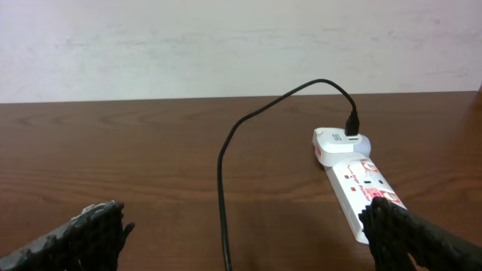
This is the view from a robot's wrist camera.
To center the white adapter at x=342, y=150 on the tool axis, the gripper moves 13.6 centimetres to the right and 8.4 centimetres down.
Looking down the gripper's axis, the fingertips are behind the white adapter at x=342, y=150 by 21.5 centimetres.
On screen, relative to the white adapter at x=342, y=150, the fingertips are lower.
